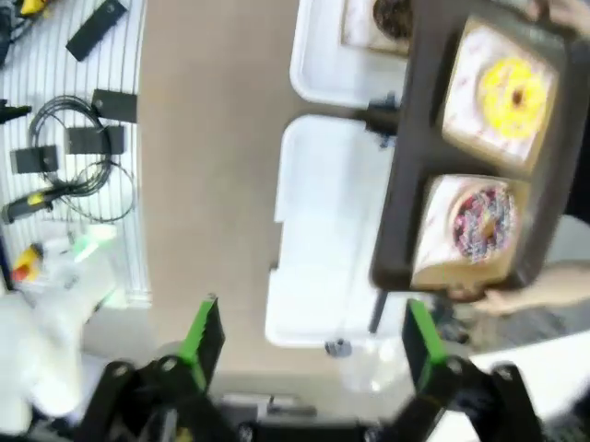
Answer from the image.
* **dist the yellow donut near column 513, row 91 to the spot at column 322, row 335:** 569 millimeters
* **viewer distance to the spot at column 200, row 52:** 457 millimeters
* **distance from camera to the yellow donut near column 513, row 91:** 282 millimeters
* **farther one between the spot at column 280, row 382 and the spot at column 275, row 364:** the spot at column 280, row 382
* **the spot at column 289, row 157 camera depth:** 520 millimeters
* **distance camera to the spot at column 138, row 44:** 558 millimeters
